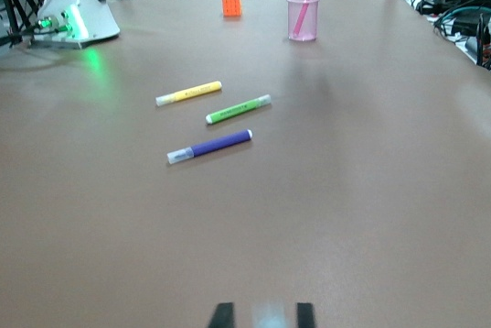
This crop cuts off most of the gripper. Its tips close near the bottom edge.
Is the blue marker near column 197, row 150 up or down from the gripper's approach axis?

Up.

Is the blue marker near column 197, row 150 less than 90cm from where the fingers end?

Yes.

